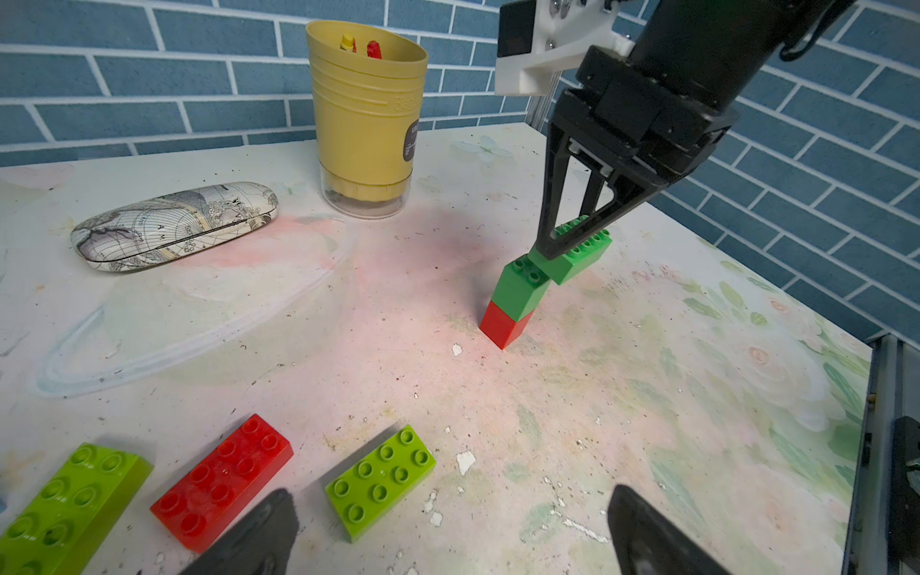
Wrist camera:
### Which side of the lego at (196, 510) needs a block so the long green brick at (365, 492) can't slide sideways into it, right or left, from the camera's view?
(A) left
(B) right
B

### If a vertical line swept across the image from right to left, which would it hit last: the green square brick at (522, 286) or the lego at (196, 510)?
(A) the lego
(B) the green square brick
A

### If the arm must grab whichever item is horizontally nearer the left edge of the image, which does it take, the long green brick at (365, 492) or the green square brick at (522, 286)?
(A) the long green brick
(B) the green square brick
A

### If a lamp at the camera lit two equally pale objects, which would get more light, the lego at (196, 510) or the green square brick at (522, 286)?
(A) the lego
(B) the green square brick
A

### A list sorted from nearest to farthest from the camera puts the lego at (196, 510) before the green square brick at (522, 286). Is that order wrong or correct?
(A) wrong
(B) correct
B

